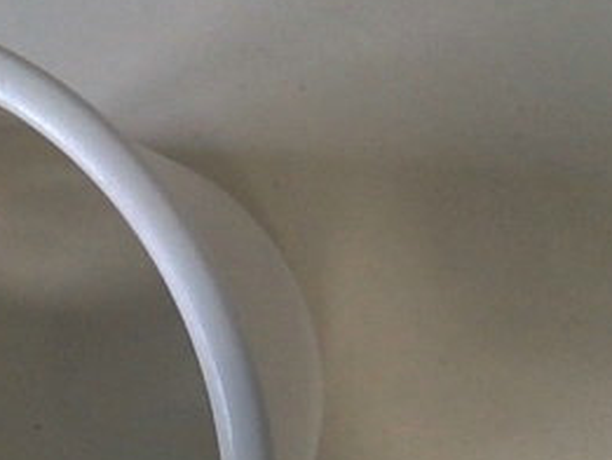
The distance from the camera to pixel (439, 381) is 0.165 m.
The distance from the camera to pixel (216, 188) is 0.170 m.
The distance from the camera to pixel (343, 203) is 0.169 m.
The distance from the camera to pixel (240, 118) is 0.172 m.
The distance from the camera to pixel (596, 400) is 0.162 m.
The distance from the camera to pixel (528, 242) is 0.165 m.
